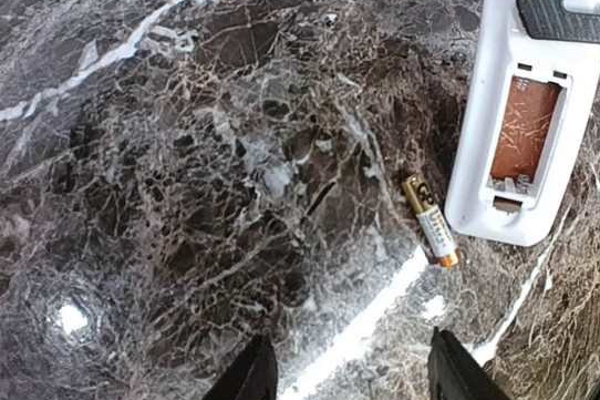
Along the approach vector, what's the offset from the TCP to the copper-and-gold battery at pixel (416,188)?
about 78 mm

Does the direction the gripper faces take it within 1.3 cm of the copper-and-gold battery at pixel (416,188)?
no

